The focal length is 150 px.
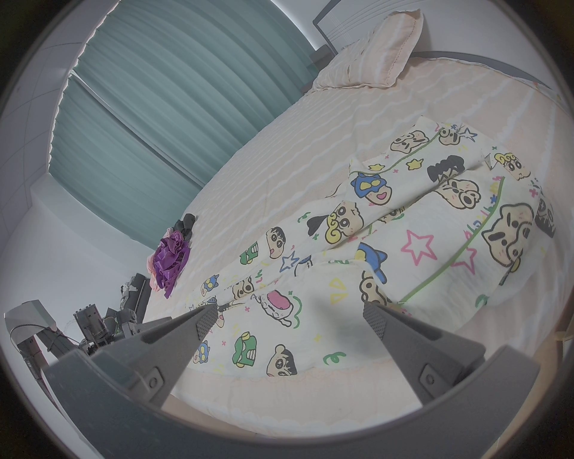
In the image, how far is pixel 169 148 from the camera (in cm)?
120.7

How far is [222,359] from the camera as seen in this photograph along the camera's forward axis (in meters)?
0.168

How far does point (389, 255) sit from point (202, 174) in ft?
5.892

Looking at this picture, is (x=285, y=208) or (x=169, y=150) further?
(x=169, y=150)

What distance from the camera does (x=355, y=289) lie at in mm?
118

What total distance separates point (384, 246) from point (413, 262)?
0.024m

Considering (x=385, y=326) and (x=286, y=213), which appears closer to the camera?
(x=385, y=326)

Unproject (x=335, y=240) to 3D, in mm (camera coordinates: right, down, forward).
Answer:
(49, 11, 151)

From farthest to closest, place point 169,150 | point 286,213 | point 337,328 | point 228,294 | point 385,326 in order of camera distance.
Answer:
1. point 169,150
2. point 286,213
3. point 228,294
4. point 337,328
5. point 385,326

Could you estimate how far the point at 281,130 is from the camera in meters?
0.642

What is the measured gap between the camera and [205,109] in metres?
1.071

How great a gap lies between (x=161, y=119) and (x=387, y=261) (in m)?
1.866

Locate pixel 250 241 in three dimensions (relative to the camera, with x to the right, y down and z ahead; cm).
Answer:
(-7.0, 2.2, 29.1)

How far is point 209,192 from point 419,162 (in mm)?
1047

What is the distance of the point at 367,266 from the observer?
106 mm

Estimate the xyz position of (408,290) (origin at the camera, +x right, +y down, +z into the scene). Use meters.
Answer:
(0.078, 0.039, 0.080)

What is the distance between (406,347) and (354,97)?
56.9cm

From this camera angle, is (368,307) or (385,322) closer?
(385,322)

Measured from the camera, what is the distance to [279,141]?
53.7 centimetres

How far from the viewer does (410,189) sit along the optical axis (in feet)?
0.392

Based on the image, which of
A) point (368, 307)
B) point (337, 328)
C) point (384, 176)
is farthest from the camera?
point (384, 176)

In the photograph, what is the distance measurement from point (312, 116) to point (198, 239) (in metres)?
0.613

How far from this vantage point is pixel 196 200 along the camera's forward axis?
1.231m
